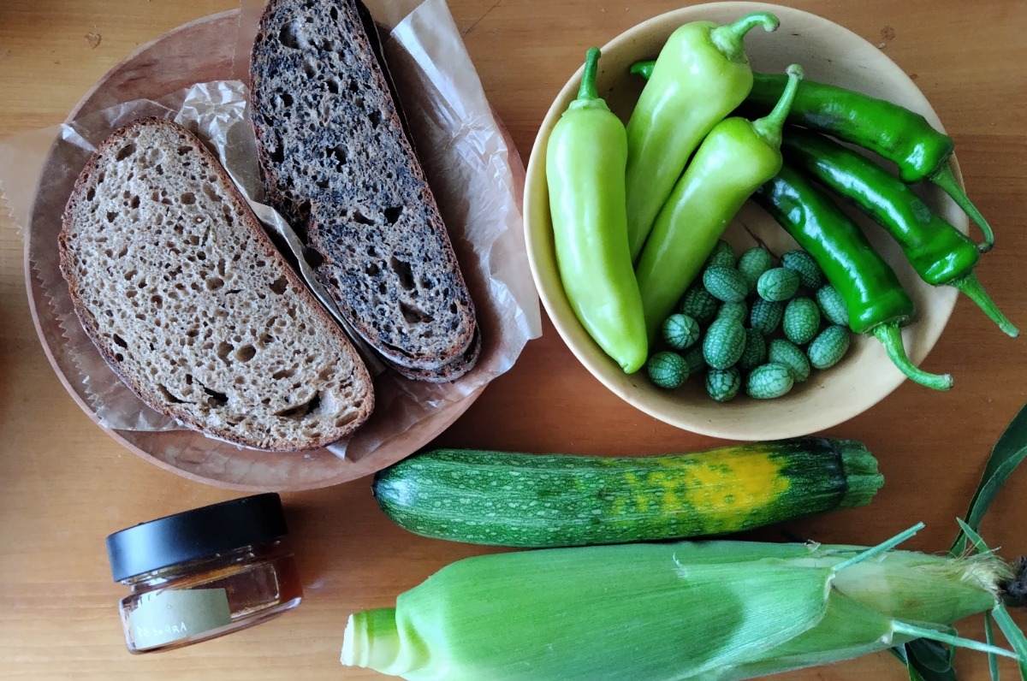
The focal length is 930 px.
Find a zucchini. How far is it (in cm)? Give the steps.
Position in the image: (620, 491)
Edges: (376, 500), (882, 479)
Size in pixels = sqrt((882 - 376)^2 + (500 - 479)^2) = 506 px
Physical size: about 20.3 cm
Depth = focal length * physical size / size in pixels = 930 * 20.3 / 506 = 37.3 cm
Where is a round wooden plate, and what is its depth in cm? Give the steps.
Position in the image: (189, 446)
Edges: (103, 80), (287, 487)
Size in pixels = sqrt((287 - 103)^2 + (487 - 80)^2) = 447 px
Physical size: about 18.0 cm
Depth = focal length * physical size / size in pixels = 930 * 18.0 / 447 = 37.4 cm
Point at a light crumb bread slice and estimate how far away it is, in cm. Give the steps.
Position in the image: (201, 300)
Edges: (91, 162), (322, 445)
Size in pixels = sqrt((322 - 91)^2 + (445 - 162)^2) = 365 px
Physical size: about 15.0 cm
Depth = focal length * physical size / size in pixels = 930 * 15.0 / 365 = 38.2 cm
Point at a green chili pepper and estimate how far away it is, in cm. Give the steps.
Position in the image: (595, 223)
Edges: (589, 50), (626, 371)
Size in pixels = sqrt((626 - 589)^2 + (371 - 50)^2) = 323 px
Physical size: about 12.1 cm
Depth = focal length * physical size / size in pixels = 930 * 12.1 / 323 = 34.8 cm
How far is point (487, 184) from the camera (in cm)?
38.1
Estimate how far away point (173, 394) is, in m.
0.38
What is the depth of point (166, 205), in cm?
38.1
